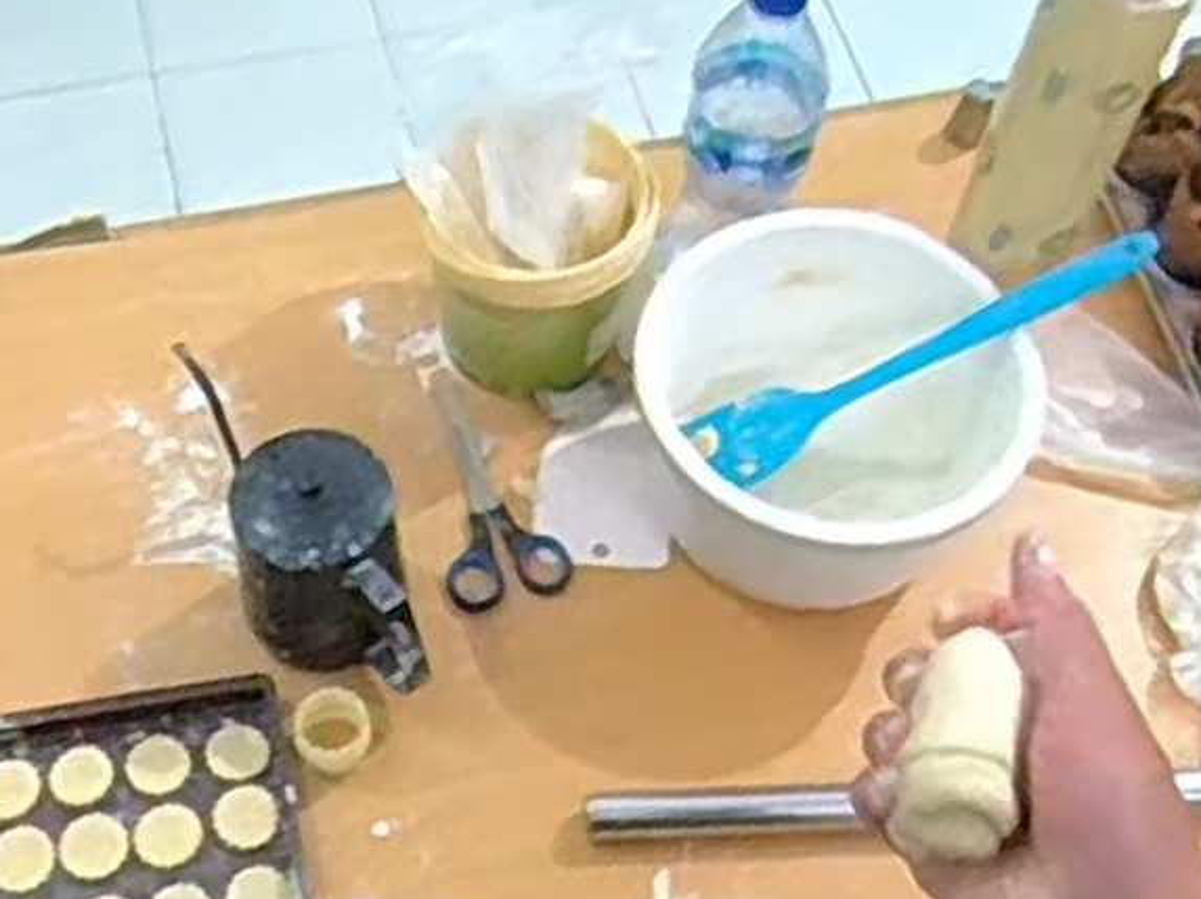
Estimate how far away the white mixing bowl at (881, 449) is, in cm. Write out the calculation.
Edges: (636, 402), (1046, 402)
Real size ≈ 22.1 cm
Size in pixels = 1046 - 636 = 410 px
Focal length ≈ 1610 px
Distance = focal length · real size / size in pixels = 1610 · 22.1 / 410 = 86.8 cm
